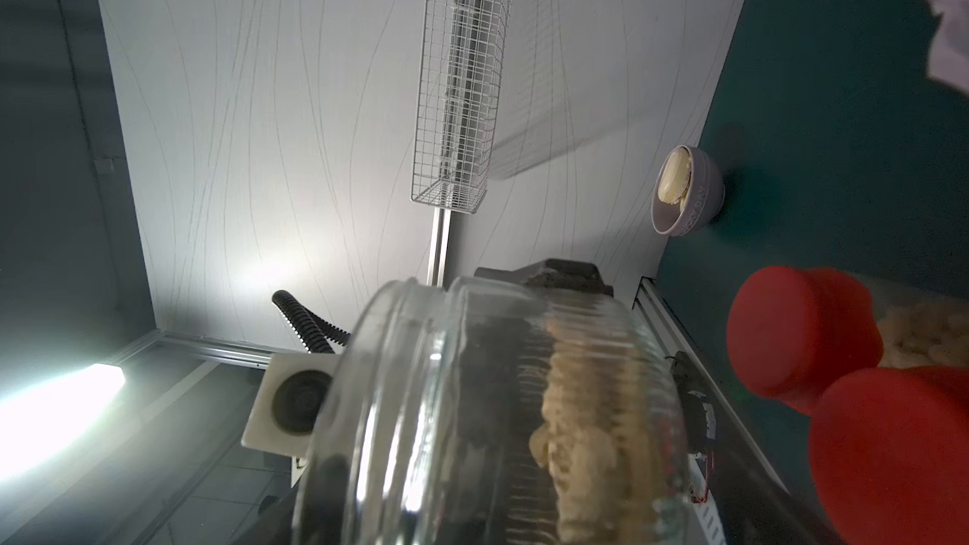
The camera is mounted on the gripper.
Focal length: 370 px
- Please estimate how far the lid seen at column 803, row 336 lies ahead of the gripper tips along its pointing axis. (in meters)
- Approx. 0.076 meters.
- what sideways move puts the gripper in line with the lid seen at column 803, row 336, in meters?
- 0.124 meters to the right.
